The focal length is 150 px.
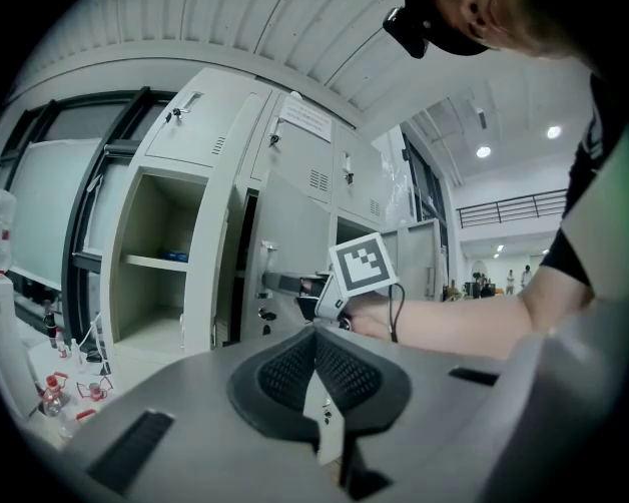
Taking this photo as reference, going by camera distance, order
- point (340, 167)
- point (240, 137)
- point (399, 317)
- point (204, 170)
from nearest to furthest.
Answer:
point (240, 137)
point (399, 317)
point (204, 170)
point (340, 167)

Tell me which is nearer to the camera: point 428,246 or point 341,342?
point 341,342

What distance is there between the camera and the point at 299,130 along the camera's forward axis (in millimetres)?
449

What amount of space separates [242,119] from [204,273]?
15.0 cm

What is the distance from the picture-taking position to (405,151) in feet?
6.340

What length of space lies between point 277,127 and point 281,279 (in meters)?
0.486

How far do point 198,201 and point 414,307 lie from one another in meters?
0.671

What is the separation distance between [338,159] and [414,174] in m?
3.274

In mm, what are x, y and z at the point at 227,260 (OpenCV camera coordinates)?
(-198, 19, 318)

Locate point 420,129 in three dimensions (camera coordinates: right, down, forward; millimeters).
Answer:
(2884, -3320, 2968)

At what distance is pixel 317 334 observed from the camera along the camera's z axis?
100 millimetres

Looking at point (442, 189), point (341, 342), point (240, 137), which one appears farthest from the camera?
point (442, 189)

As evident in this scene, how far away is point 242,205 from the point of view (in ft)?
1.126

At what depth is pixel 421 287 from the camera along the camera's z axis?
42.9 centimetres

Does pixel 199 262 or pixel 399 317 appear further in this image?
pixel 399 317

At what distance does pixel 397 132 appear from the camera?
2.020 metres

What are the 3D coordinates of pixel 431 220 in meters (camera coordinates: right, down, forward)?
(0.377, -0.099, 0.416)

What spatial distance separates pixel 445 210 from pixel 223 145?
615.5cm

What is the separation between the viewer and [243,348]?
0.223 feet

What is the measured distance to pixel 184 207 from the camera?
0.537 m

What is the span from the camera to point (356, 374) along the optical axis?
0.064 m

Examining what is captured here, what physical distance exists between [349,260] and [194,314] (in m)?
0.157
